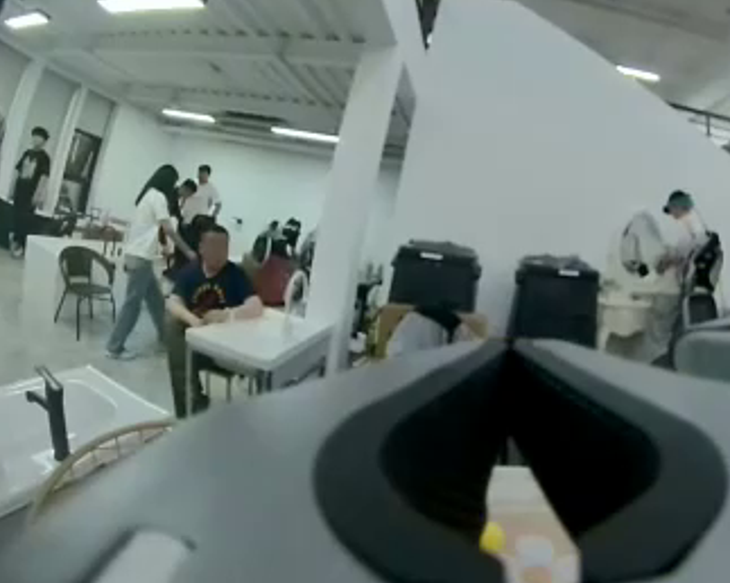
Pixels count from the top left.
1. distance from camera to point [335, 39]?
About 241.5 cm
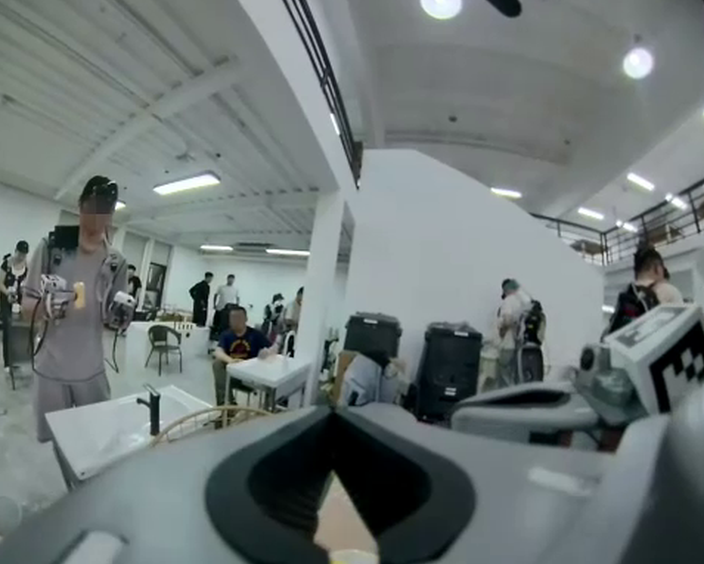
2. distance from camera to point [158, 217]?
About 334.5 cm
